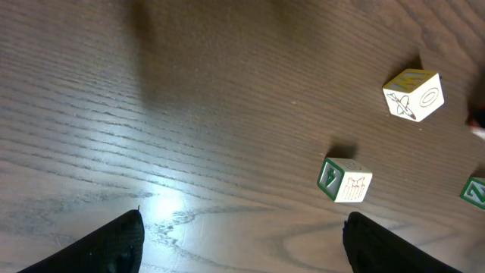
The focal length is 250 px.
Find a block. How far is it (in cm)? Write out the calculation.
Location: (413, 92)
Endpoints: (400, 73), (429, 114)
Span in the image = √((429 − 400)² + (114 − 73)²) = 50 px
Actual span ≈ 4.2 cm
Distance = focal length × actual span ÷ span in the image = 250 × 4.2 ÷ 50 = 21.0 cm
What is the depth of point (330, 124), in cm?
21.5
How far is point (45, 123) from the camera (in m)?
0.153
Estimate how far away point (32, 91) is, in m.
0.146
